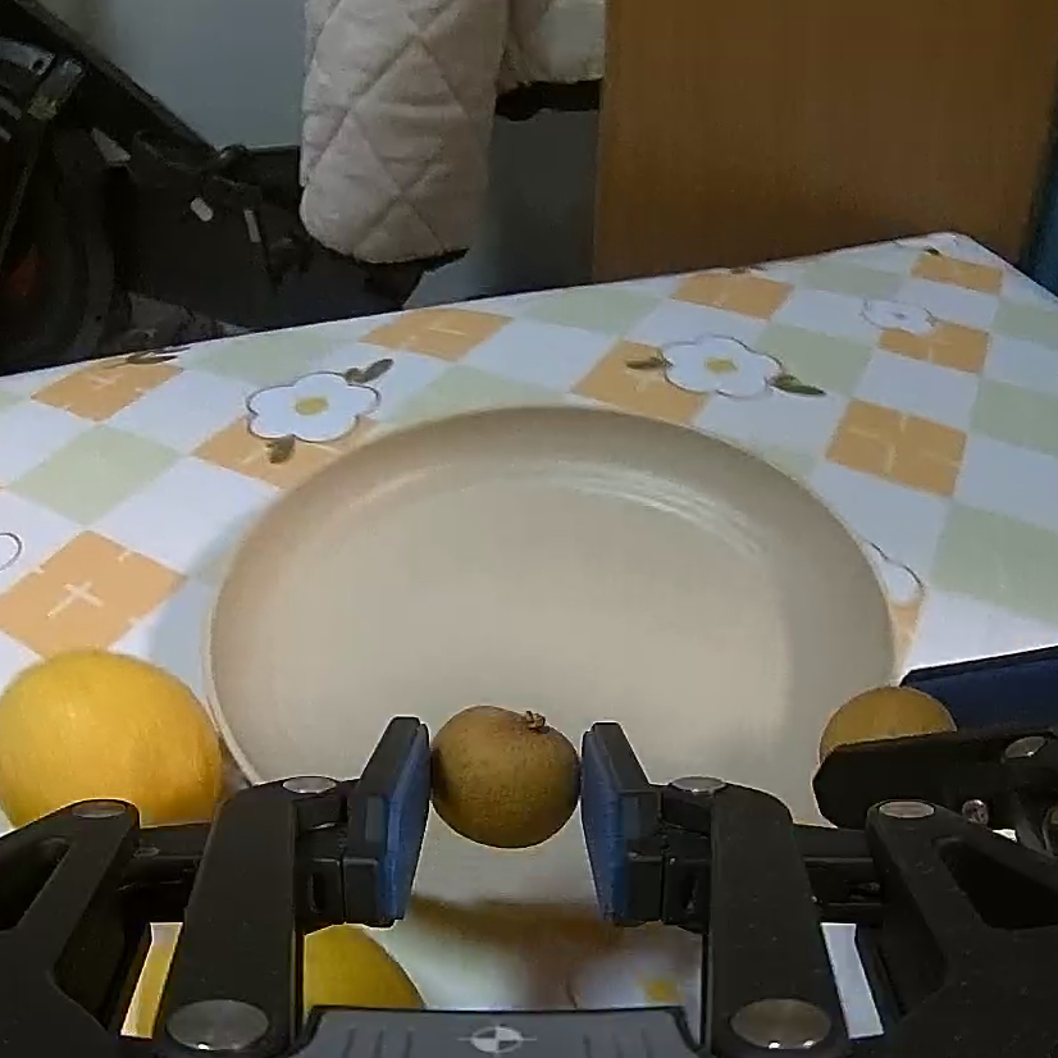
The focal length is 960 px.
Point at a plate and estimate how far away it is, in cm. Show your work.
Position in the image: (582, 566)
Edge pixels: (225, 579), (893, 628)
Span in the image = sqrt((893 - 225)^2 + (628 - 579)^2) = 670 px
Actual span ≈ 19.5 cm
Depth = focal length * actual span / span in the image = 960 * 19.5 / 670 = 27.9 cm
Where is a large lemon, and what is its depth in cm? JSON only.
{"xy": [90, 723], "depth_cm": 20.0}
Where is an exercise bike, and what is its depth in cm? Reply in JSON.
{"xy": [33, 191], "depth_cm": 103.5}
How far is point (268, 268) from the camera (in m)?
1.02
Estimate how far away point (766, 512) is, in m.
0.31
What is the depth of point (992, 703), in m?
0.18
